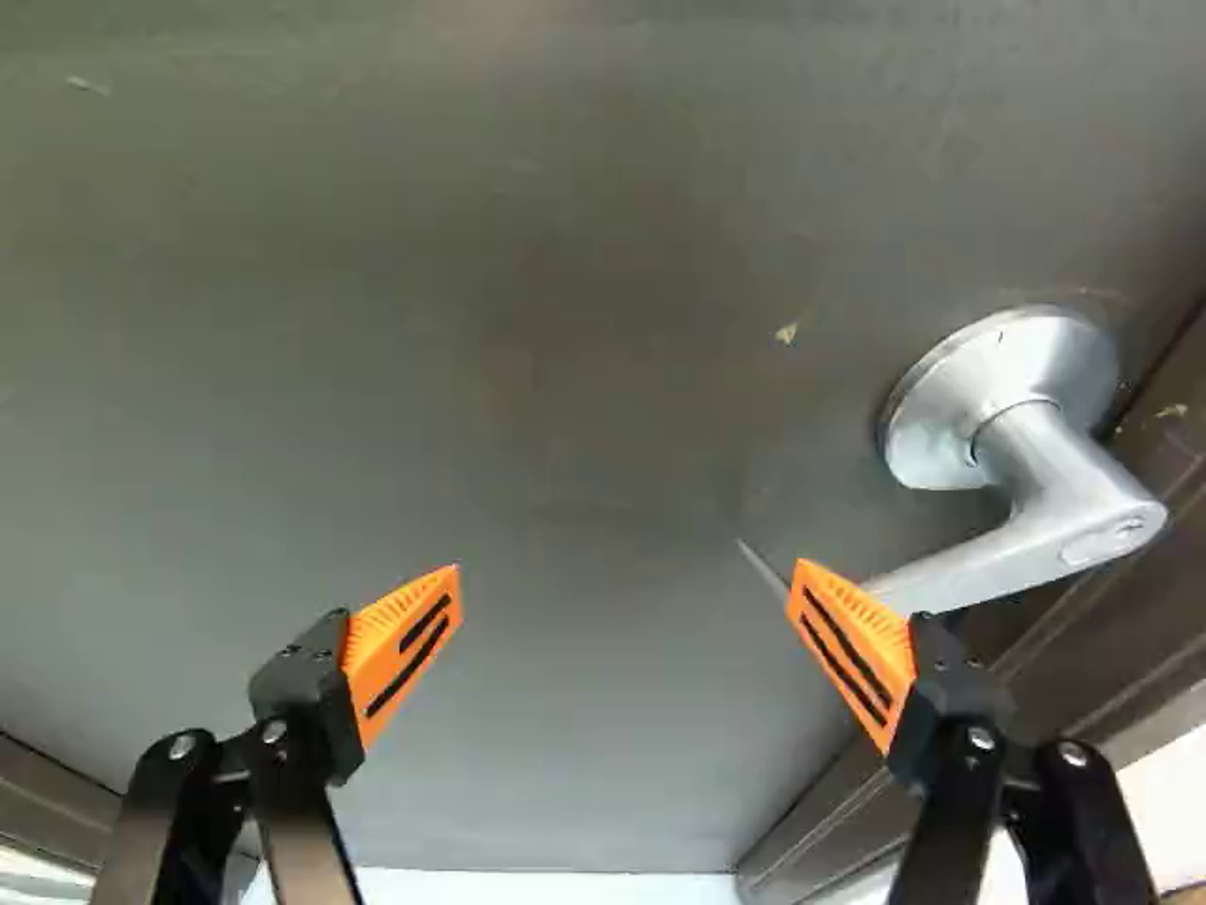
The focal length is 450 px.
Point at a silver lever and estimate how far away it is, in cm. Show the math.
Pixel: (999, 406)
Opposite edges: (947, 340), (1027, 588)
Size in pixels = √((1027 − 947)² + (588 − 340)²) = 261 px
Physical size ≈ 9.0 cm
Depth = focal length × physical size ÷ size in pixels = 450 × 9.0 ÷ 261 = 15.5 cm
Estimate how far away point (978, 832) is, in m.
0.083
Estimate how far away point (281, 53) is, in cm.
11.9
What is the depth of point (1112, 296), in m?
0.155
